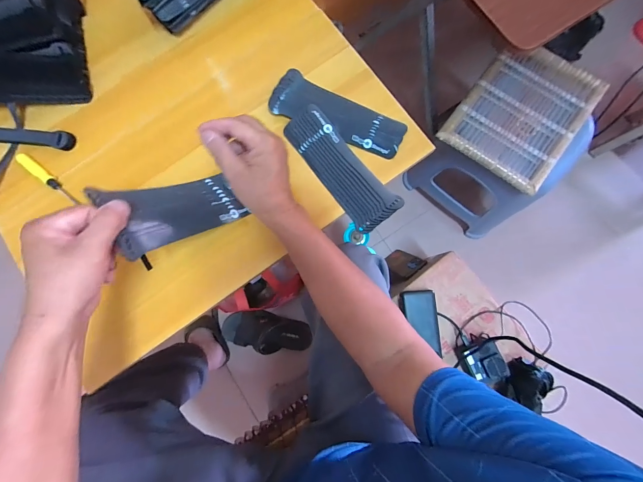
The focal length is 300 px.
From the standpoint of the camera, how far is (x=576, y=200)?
1.054 metres

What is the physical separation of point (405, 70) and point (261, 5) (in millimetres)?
546

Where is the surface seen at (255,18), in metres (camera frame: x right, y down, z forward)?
(-0.105, -0.353, 0.478)

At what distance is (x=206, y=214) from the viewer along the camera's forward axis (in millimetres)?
401

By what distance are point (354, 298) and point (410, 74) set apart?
794 millimetres

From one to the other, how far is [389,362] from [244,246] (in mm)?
249

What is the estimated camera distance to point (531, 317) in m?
0.659

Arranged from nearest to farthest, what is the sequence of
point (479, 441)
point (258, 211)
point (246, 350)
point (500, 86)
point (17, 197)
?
point (479, 441), point (258, 211), point (17, 197), point (500, 86), point (246, 350)

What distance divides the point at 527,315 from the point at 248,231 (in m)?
0.629

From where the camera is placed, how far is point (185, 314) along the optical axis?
0.428 m

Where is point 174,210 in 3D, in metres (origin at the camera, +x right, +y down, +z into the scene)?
(-0.181, -0.038, 0.373)

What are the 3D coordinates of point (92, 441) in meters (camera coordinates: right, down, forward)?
(-0.302, 0.265, 0.398)

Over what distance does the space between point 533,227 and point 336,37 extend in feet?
4.092

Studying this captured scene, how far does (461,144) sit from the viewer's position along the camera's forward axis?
0.629 metres

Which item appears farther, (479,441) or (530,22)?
(530,22)

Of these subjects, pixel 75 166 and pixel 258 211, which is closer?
pixel 258 211

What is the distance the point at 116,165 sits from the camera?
467mm

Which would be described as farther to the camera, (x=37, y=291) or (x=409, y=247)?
(x=409, y=247)

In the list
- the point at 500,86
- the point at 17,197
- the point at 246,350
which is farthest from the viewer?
the point at 246,350

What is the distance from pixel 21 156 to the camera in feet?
1.502

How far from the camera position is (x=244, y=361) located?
2.908 ft

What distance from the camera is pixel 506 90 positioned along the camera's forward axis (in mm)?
644

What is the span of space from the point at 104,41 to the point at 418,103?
2.537ft
